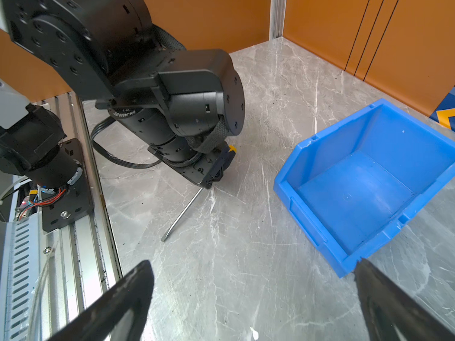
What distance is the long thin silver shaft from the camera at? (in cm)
roughly 35.8 centimeters
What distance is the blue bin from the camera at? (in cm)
roughly 39.4 centimeters
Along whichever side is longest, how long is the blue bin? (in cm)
roughly 24.9 centimeters
